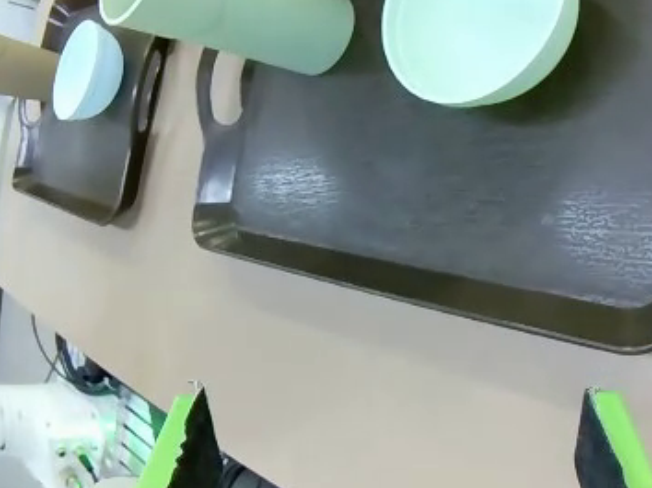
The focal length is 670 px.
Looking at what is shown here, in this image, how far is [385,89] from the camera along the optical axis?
1.401 feet

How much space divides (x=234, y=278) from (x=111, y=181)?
26.4cm

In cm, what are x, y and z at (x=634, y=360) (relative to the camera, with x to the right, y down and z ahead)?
(14.8, 5.8, 29.7)

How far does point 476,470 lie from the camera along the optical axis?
0.36m

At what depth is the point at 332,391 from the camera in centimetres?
44.2

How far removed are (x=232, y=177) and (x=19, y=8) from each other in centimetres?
409.5

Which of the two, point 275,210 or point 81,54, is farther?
point 81,54

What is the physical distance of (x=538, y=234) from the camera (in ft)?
1.11

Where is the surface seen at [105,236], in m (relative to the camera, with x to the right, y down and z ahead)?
(-0.244, -0.007, 0.716)

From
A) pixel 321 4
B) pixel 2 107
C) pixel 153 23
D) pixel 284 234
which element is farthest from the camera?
pixel 2 107

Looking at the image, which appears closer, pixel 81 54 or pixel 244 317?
pixel 244 317

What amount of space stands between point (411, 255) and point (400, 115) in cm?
9.0

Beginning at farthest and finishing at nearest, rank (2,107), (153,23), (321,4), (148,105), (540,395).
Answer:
(2,107), (148,105), (321,4), (153,23), (540,395)

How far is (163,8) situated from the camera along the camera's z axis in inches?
14.10

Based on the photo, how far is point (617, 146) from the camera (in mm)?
310

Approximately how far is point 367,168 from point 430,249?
0.08 metres

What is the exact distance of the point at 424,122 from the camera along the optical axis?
0.40 m

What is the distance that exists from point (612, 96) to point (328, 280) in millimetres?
198

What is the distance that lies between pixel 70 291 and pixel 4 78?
288mm

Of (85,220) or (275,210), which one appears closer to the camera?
(275,210)

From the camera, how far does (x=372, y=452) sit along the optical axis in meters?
0.41

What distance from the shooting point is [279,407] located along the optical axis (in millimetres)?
481

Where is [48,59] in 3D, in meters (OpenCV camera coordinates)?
(-0.373, -0.240, 0.819)
